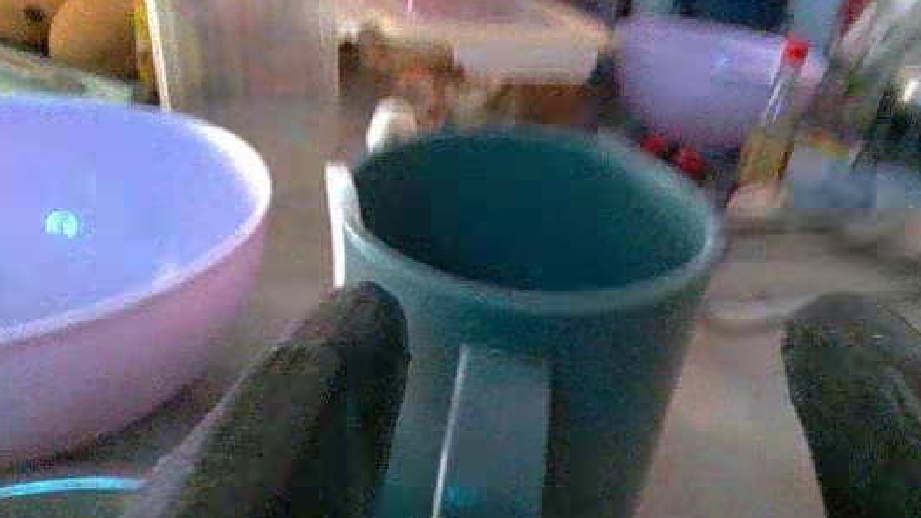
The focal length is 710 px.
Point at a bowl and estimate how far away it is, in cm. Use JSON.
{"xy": [672, 95], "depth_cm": 39.8}
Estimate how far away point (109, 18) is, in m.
0.402
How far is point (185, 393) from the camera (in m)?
0.188
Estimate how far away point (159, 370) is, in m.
0.169
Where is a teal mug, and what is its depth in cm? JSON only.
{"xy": [545, 421], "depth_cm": 11.3}
